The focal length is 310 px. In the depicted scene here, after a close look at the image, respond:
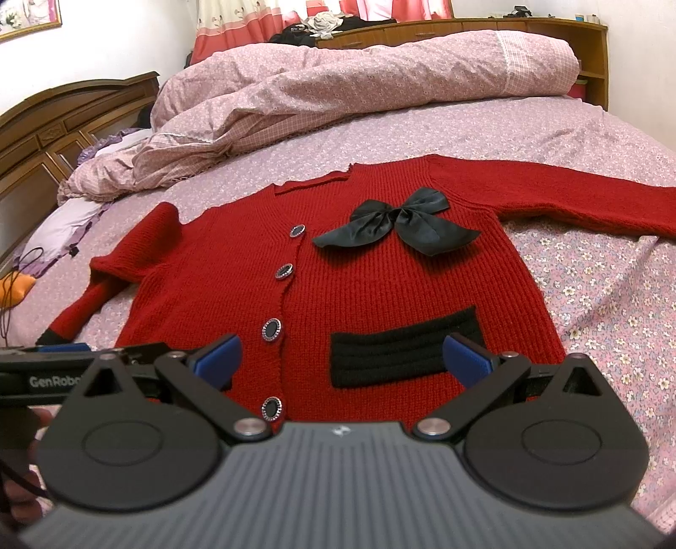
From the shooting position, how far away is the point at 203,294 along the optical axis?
31.9 cm

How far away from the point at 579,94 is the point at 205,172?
2.24 meters

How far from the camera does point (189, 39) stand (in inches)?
80.37

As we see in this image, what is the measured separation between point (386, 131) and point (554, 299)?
51.2cm

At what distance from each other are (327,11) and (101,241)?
100.55 inches

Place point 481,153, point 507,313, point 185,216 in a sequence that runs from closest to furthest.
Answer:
1. point 507,313
2. point 481,153
3. point 185,216

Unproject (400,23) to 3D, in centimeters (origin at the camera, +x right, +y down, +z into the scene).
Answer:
(43.8, -180.5, 184.9)

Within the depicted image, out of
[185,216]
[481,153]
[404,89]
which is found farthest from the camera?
[404,89]

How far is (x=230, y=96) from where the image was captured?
793 millimetres

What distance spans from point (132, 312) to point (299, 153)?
468 millimetres

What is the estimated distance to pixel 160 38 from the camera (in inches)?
67.02

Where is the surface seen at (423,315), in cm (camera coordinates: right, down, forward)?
(6.3, 4.2, 23.7)

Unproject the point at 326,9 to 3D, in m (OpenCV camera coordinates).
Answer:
(-0.141, -2.206, 2.098)

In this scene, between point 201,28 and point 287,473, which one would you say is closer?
point 287,473

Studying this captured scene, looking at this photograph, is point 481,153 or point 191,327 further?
point 481,153

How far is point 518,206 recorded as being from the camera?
282mm

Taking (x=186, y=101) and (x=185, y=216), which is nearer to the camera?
(x=185, y=216)

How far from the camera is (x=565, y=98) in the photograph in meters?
0.65

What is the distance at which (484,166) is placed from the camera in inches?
14.92

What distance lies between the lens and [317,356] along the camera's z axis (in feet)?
0.79

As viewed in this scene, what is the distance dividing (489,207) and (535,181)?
9.6 cm

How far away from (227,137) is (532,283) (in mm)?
734

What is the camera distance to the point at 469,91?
667 mm
